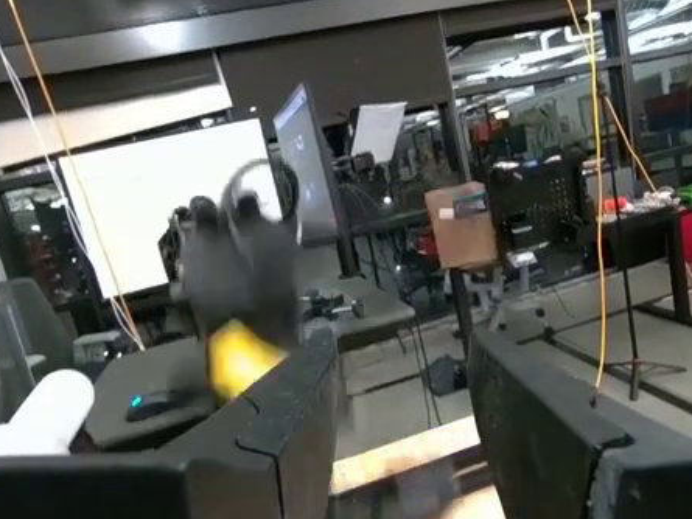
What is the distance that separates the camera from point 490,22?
3551 millimetres

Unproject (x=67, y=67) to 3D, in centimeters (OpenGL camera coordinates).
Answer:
(-165.5, 114.3, -303.6)

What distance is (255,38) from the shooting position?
3.213 m

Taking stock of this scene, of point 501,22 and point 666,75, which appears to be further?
point 666,75

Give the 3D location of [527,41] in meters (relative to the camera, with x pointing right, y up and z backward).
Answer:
(1.348, 1.617, -3.675)

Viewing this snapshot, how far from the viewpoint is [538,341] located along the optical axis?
10.395ft

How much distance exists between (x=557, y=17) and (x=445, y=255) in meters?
2.445

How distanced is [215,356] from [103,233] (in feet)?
10.096

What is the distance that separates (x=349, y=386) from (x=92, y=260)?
1.719 meters

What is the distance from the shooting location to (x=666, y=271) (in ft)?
12.495

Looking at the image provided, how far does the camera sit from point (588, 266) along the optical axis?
3.960 metres

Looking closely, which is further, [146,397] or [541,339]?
[541,339]

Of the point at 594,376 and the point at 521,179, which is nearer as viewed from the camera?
the point at 521,179

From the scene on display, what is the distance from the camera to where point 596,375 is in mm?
2592

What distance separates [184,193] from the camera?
3093 mm

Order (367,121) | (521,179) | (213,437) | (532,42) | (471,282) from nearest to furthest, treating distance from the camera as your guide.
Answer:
(213,437) < (521,179) < (367,121) < (471,282) < (532,42)

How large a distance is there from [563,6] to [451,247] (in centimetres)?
249.6

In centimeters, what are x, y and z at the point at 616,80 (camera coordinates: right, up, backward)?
(214.4, 142.2, -389.9)

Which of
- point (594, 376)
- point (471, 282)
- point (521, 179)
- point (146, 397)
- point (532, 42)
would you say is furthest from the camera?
point (532, 42)

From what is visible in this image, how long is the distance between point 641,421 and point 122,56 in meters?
3.548

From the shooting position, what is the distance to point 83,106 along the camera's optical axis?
3.115 meters

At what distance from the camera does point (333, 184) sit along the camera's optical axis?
109.2 centimetres

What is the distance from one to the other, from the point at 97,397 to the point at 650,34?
4.569 m
